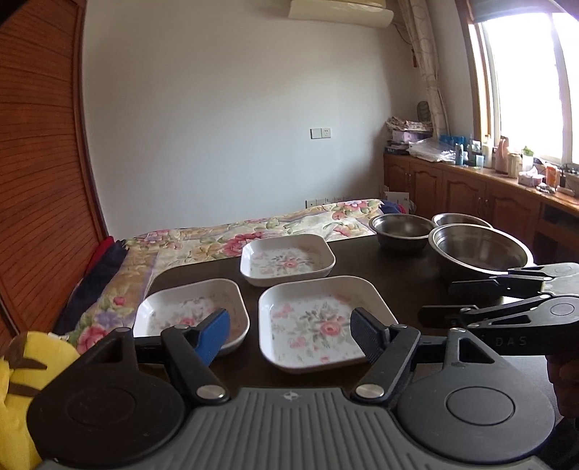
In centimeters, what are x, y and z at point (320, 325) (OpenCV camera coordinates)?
(3.1, 8.8, 31.3)

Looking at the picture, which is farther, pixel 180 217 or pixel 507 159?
pixel 180 217

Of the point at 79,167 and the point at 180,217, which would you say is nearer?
the point at 79,167

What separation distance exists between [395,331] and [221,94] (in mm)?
2168

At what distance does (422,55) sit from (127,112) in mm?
2425

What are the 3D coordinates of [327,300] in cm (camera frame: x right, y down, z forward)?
(4.5, 6.5, 35.5)

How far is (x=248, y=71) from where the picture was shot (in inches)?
68.61

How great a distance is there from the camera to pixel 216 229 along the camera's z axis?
141.5 cm

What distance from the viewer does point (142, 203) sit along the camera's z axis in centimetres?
195.4

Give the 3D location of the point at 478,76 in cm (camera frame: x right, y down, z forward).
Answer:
(135.5, -128.7, 130.6)

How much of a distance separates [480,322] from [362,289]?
0.209m

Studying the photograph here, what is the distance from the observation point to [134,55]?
4.714 ft

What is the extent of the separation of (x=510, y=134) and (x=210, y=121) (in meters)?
2.277

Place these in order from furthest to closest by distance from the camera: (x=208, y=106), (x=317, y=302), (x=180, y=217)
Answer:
(x=180, y=217) → (x=208, y=106) → (x=317, y=302)

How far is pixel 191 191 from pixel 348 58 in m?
1.747

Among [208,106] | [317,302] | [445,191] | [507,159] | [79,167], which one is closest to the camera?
[317,302]

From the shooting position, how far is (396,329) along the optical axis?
0.100 m

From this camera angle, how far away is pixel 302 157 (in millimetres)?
2120

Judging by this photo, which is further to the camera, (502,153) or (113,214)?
(113,214)

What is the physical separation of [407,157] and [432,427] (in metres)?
2.233

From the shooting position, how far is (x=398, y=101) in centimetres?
206.2

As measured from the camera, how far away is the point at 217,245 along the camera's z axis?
3.985ft

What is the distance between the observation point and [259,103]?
1.869 metres
